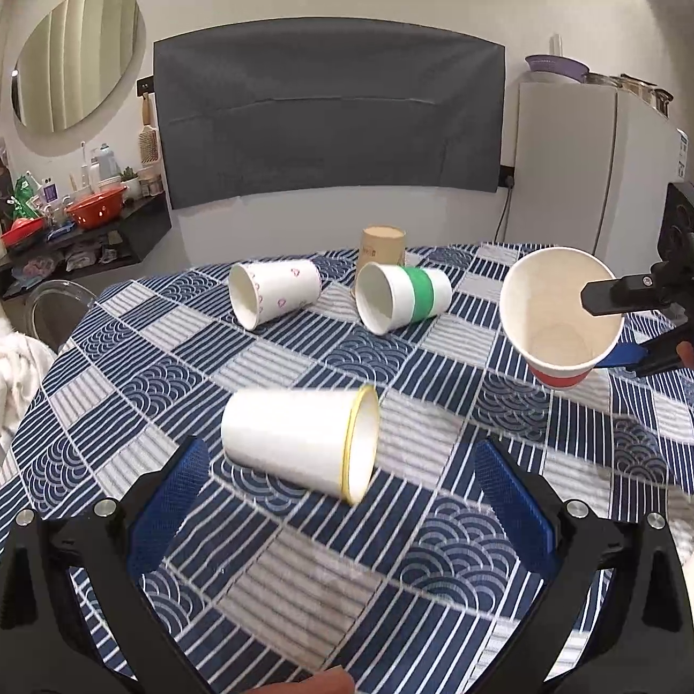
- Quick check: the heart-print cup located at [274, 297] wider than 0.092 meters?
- no
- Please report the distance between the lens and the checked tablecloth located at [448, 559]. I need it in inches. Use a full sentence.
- Looking through the camera, the checked tablecloth located at [448, 559] is about 6.5 inches away.
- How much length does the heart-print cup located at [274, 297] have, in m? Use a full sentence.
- The longest side of the heart-print cup located at [274, 297] is approximately 0.108 meters.
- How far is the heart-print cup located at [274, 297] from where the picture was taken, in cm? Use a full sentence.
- The heart-print cup located at [274, 297] has a depth from the camera of 33.8 centimeters.
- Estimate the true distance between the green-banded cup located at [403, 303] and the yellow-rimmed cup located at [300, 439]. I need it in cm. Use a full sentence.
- The green-banded cup located at [403, 303] and the yellow-rimmed cup located at [300, 439] sit about 18.9 centimeters from each other.
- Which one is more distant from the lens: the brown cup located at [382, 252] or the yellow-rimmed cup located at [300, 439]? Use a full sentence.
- Of the two, the brown cup located at [382, 252] and the yellow-rimmed cup located at [300, 439], the farther is the brown cup.
